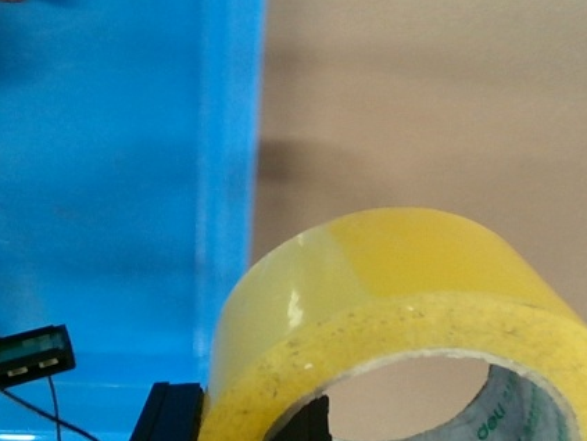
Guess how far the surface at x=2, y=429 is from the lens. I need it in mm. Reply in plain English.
Around 295 mm.
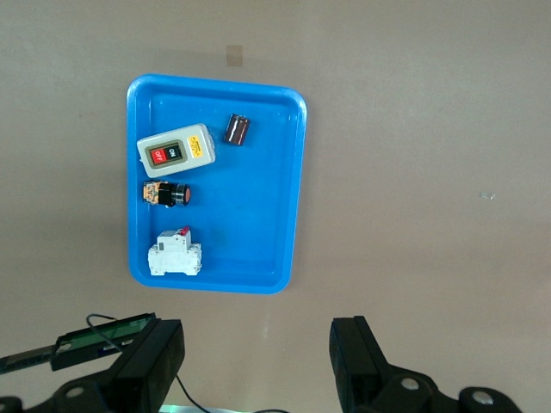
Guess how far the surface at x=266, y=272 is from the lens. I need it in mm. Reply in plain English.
Around 580 mm.
